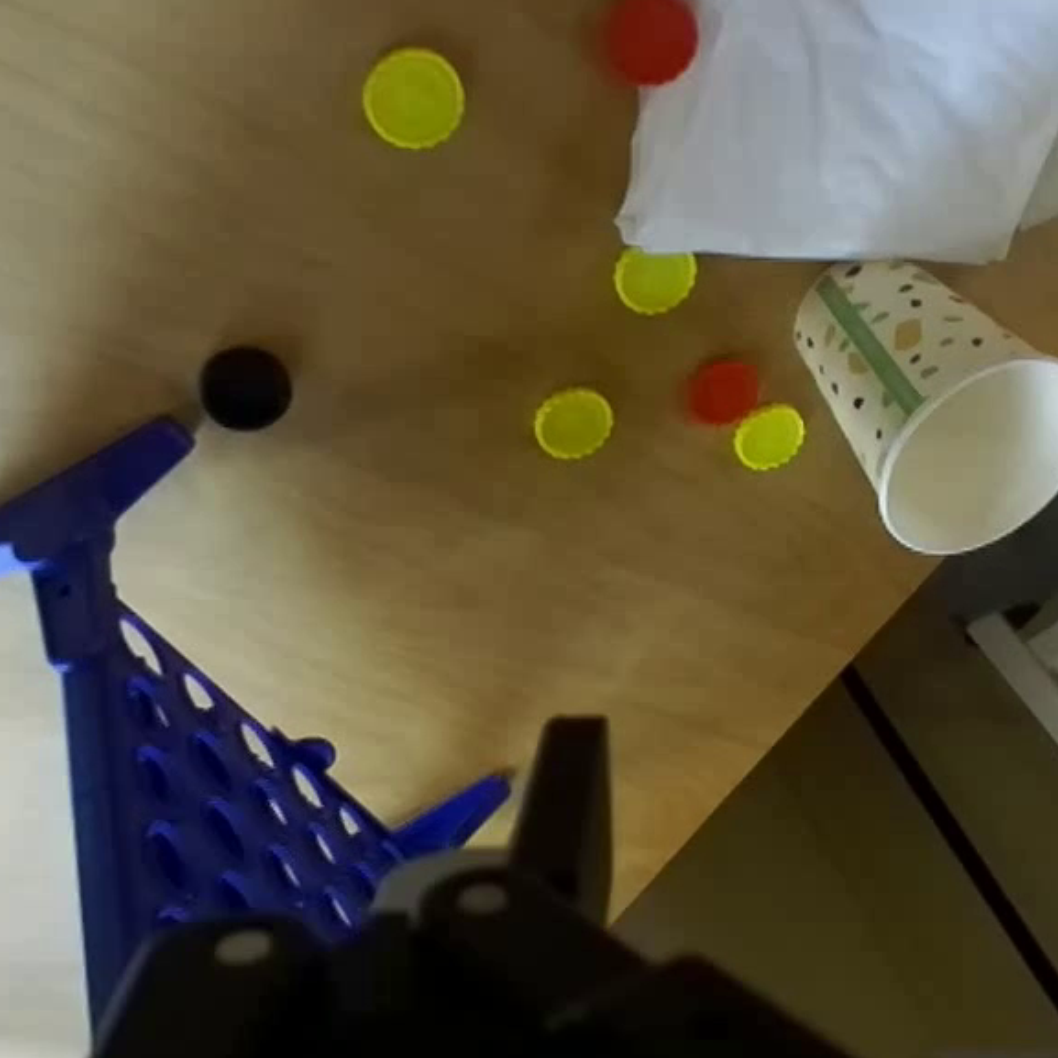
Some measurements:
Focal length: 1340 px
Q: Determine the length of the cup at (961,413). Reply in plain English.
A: close to 0.123 meters
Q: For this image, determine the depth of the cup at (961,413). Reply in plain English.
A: 0.513 meters.
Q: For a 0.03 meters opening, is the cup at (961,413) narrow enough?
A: No.
